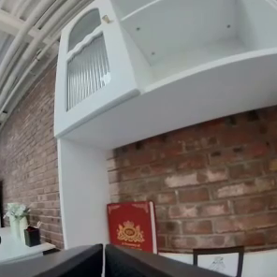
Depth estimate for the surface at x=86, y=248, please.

7.9 cm.

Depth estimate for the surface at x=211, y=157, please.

50.6 cm.

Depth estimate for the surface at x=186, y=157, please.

54.2 cm.

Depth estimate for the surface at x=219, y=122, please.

52.9 cm.

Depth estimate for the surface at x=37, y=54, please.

128.3 cm.

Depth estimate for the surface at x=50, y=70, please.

135.7 cm.

